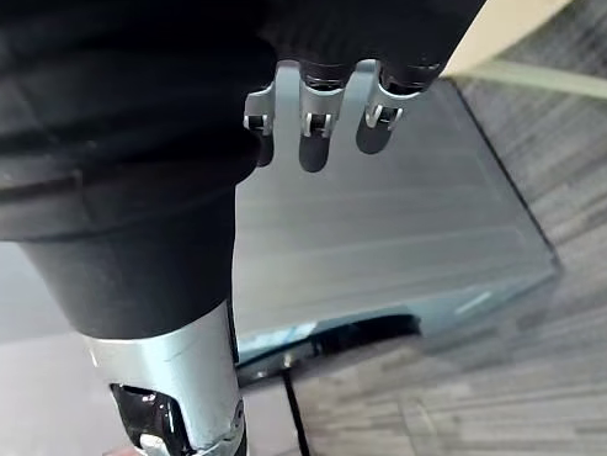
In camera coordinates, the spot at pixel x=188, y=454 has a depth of 3.4in.
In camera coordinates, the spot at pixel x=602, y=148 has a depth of 25.8in.
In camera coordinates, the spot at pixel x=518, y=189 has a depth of 31.0in.
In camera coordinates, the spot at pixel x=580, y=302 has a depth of 27.6in.
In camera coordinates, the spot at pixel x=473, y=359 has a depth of 36.3in.
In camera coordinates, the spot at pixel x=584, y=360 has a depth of 27.6in.
